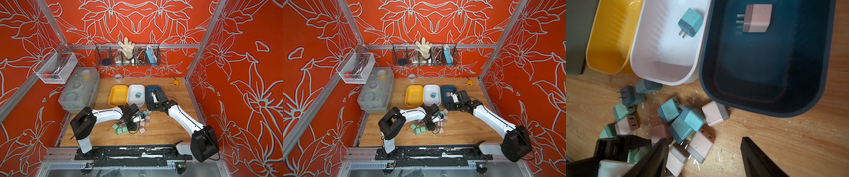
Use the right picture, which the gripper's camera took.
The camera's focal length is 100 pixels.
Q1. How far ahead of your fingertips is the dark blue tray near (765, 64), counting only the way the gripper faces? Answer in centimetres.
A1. Approximately 13.4 centimetres.

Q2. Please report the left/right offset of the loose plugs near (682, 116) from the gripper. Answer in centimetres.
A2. 4.5 centimetres left to line up with the loose plugs near (682, 116).

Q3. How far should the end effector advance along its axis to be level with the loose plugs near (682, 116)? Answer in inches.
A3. 3.4 inches forward.

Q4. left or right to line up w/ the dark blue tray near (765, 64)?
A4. Looks like right.

